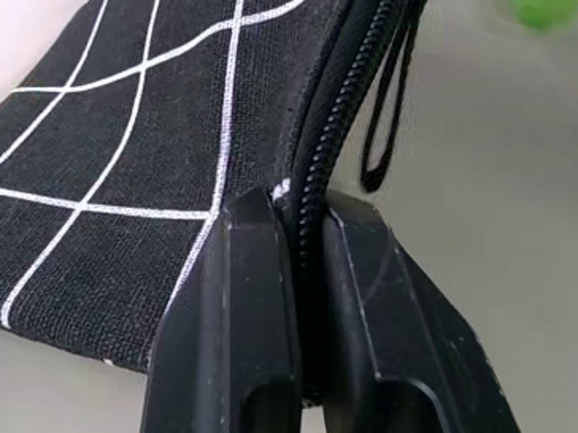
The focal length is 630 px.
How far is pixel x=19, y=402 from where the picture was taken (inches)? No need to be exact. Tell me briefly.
Approximately 5 inches.
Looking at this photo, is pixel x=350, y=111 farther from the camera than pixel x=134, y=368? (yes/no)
No.
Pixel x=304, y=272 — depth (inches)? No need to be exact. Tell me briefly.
Its depth is about 3 inches.
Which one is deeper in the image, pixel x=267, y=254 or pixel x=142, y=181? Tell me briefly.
I'd go with pixel x=142, y=181.
